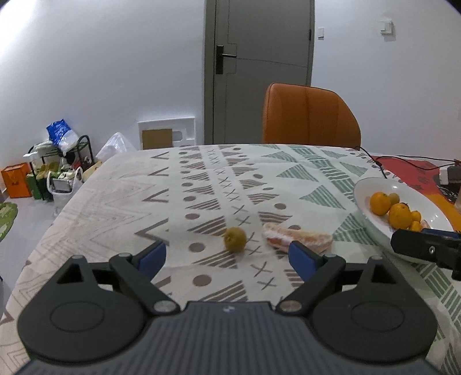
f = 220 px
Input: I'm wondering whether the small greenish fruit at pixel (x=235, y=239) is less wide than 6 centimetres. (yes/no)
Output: yes
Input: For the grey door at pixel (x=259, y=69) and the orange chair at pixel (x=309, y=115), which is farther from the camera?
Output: the grey door
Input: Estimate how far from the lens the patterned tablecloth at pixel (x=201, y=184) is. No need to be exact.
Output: 35 centimetres
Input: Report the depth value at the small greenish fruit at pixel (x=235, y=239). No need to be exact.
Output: 22 centimetres
